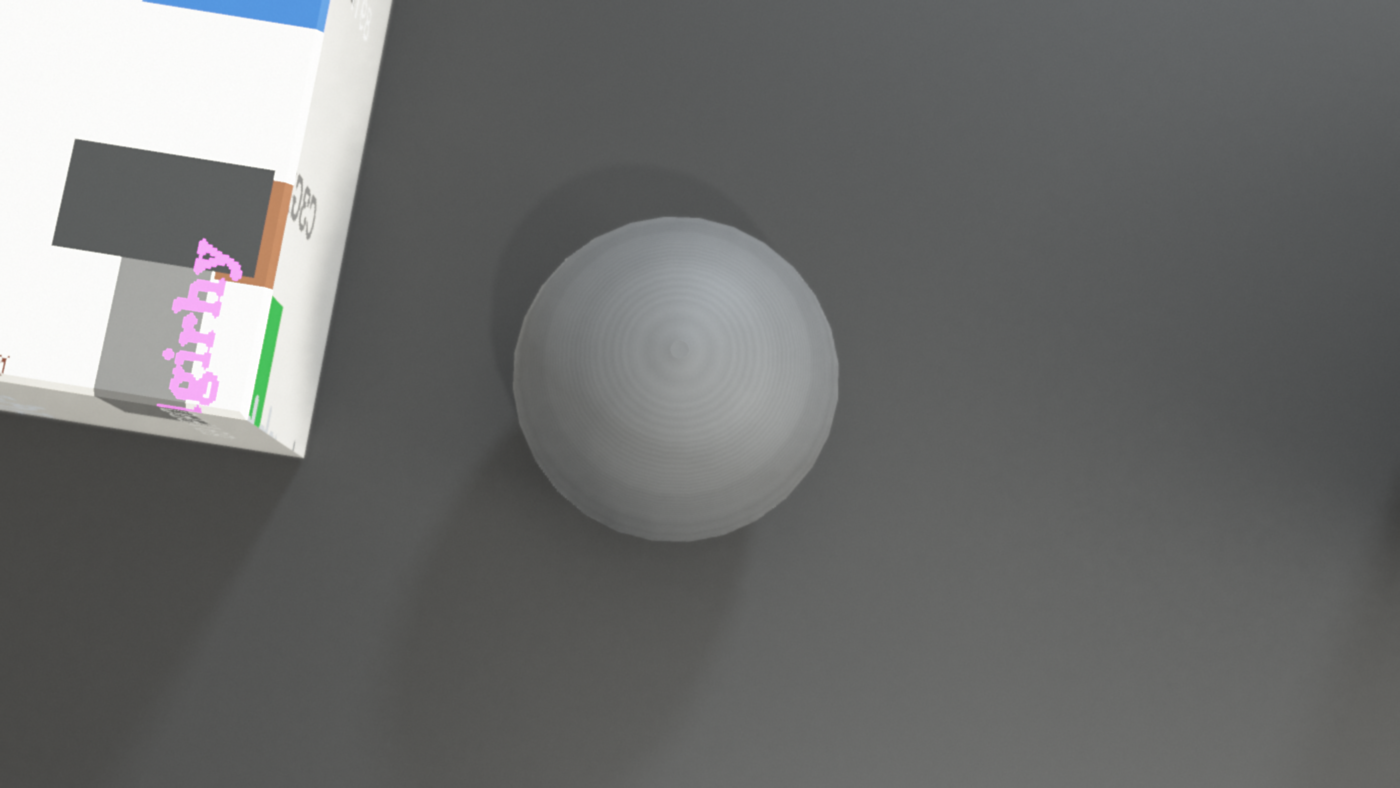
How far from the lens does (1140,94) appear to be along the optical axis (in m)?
0.249

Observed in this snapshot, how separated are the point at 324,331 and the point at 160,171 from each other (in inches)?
1.49

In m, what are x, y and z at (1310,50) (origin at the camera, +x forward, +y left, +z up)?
(0.251, -0.086, 0.048)

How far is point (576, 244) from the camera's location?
0.243m

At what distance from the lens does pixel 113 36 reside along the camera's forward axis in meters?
0.208

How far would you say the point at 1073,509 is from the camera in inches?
9.44

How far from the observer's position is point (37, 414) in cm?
23.4

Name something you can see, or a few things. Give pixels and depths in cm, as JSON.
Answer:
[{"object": "ball", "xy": [675, 379], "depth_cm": 20.1}]

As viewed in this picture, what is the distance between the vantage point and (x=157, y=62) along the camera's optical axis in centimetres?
20.8

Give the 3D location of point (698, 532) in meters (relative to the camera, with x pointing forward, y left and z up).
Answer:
(0.213, 0.000, -0.016)

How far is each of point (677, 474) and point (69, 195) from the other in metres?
0.076

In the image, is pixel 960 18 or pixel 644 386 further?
pixel 960 18

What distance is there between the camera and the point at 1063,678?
23.6cm

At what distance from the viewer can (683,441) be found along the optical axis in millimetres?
202

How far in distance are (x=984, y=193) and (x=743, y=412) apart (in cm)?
6.3

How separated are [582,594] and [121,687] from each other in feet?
0.199
